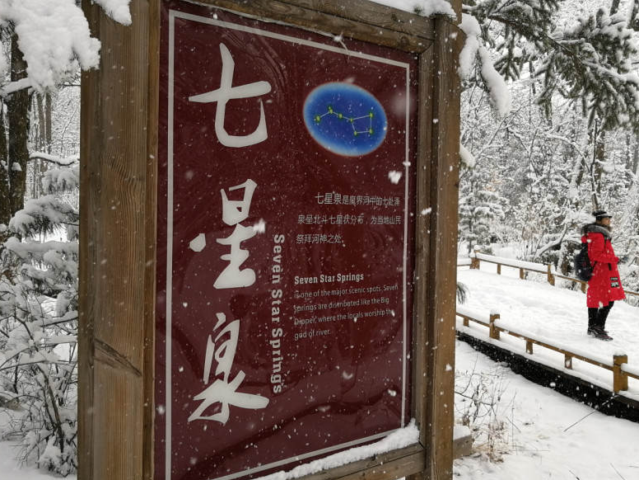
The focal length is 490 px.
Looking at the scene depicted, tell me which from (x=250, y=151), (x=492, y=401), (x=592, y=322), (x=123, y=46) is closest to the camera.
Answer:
(x=123, y=46)

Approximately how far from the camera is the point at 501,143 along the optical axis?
19.3 metres

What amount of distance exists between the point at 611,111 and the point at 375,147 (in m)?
3.73

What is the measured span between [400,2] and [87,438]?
217cm

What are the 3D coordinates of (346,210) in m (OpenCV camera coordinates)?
(0.11, -0.13, 2.10)

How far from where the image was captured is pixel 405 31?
2197 millimetres

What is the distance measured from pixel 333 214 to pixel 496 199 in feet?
67.4

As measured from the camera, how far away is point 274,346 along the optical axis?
1916 millimetres

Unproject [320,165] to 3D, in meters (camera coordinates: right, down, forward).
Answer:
(0.00, -0.31, 2.01)

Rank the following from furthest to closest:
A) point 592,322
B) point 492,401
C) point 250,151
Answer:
point 592,322 > point 492,401 > point 250,151

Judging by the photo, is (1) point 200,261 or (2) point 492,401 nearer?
(1) point 200,261

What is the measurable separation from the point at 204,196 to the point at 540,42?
4.10 metres

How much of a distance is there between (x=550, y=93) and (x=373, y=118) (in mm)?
4190

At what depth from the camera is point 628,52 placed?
466 cm

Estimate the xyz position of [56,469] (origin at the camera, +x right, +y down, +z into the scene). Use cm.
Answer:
(-175, 153, 320)

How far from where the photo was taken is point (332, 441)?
210 cm

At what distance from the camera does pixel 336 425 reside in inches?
82.9

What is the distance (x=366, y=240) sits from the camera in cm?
217

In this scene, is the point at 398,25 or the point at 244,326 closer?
the point at 244,326

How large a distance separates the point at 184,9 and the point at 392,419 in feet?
6.35

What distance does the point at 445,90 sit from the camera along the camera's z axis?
2341 millimetres

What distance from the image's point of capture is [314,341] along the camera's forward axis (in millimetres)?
2025

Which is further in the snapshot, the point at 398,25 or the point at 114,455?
the point at 398,25
